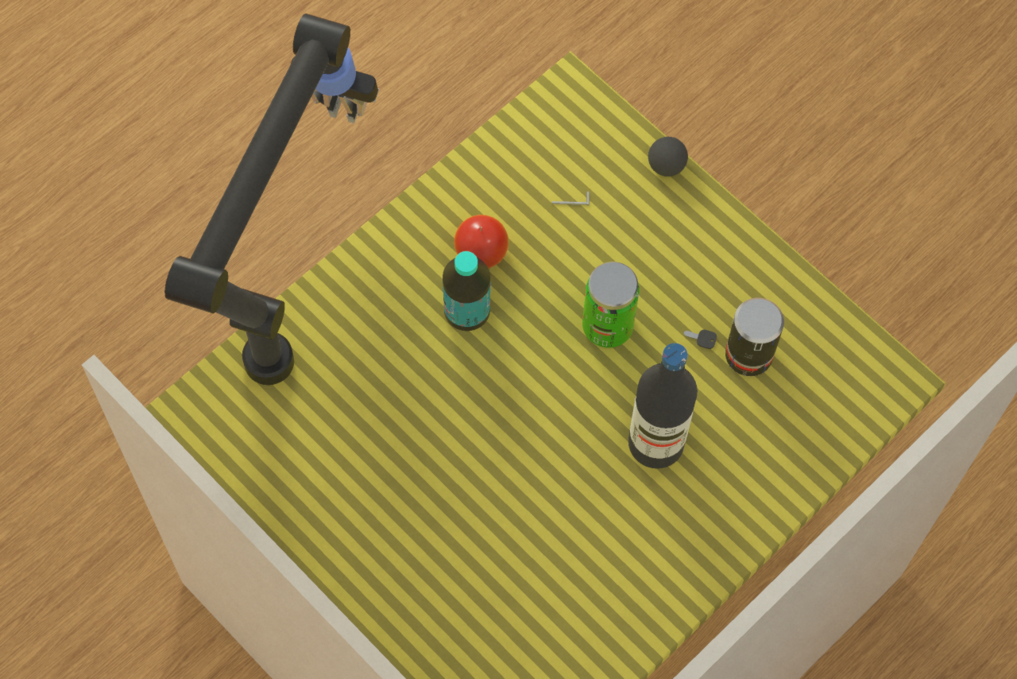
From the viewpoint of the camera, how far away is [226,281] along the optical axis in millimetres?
2358

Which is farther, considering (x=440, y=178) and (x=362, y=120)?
(x=362, y=120)

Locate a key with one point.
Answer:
[703,338]

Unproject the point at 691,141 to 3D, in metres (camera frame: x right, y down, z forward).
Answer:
(0.337, -0.363, 3.783)

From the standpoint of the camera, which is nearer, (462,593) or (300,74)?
(300,74)

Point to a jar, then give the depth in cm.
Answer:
[610, 304], 270.5 cm

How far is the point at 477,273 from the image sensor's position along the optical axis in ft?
8.95

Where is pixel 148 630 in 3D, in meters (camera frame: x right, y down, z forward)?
(-0.596, 0.482, 3.403)

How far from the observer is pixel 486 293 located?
2.76 meters

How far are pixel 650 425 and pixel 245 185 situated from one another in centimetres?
61.5

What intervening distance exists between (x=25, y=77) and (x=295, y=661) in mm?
1413

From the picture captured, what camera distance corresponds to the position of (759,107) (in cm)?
381.3

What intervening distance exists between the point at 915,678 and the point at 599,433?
0.92m

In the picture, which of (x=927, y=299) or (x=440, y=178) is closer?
(x=440, y=178)

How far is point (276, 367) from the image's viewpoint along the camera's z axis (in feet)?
9.11

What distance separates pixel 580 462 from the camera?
276.3cm

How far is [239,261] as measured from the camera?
12.061 ft

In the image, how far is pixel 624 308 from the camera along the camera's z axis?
2.72 metres

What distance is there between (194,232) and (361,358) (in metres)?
0.97
